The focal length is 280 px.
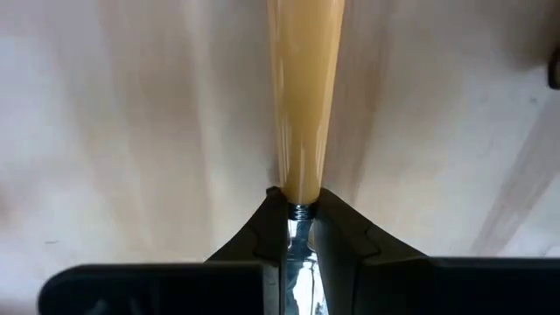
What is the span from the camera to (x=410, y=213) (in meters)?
0.119

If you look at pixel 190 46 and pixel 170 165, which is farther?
pixel 170 165

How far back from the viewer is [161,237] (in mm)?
133

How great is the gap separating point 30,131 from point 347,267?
120 millimetres

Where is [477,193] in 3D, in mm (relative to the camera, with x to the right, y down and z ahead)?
(79, 15, 112)

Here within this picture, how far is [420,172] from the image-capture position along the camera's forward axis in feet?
0.354

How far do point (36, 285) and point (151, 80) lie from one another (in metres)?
0.150

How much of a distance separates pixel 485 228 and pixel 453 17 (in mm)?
91

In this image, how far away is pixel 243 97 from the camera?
9.5cm

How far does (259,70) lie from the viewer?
90mm

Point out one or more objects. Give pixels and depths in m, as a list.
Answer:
- wooden-handled utensil (303,96): 0.081 m

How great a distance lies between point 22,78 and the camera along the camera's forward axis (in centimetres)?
9.4

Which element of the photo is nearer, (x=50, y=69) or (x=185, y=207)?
(x=50, y=69)

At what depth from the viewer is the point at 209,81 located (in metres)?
0.093

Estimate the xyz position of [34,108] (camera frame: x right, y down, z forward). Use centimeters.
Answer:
(-8.6, -1.7, 10.0)

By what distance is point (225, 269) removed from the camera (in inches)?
1.40

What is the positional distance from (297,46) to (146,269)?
61 millimetres

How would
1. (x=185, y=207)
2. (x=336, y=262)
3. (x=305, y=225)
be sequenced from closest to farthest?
(x=336, y=262), (x=305, y=225), (x=185, y=207)
